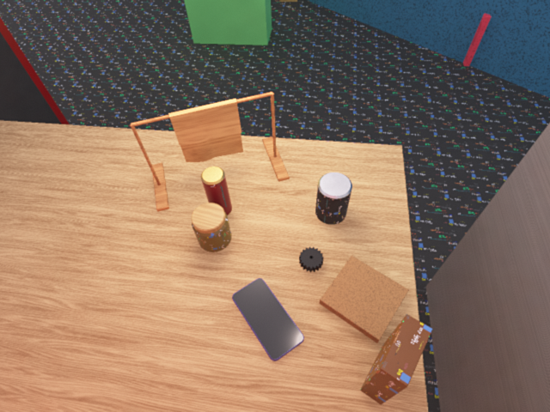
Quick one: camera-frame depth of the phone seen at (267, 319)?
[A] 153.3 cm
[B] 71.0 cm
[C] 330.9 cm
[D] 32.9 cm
B
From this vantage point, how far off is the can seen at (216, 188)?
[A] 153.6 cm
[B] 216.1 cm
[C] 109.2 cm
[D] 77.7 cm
D
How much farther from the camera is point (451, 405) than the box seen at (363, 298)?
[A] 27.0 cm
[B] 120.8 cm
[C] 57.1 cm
C
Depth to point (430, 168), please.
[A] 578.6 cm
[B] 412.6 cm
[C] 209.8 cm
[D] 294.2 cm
C
